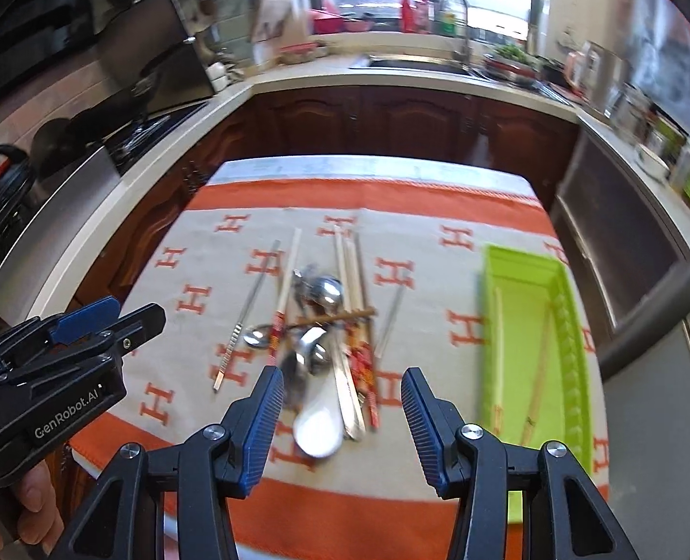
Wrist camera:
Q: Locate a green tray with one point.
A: 532,339
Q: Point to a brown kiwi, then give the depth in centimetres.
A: The camera can't see the brown kiwi from here.
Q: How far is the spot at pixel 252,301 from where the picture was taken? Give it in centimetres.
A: 34.7 centimeters
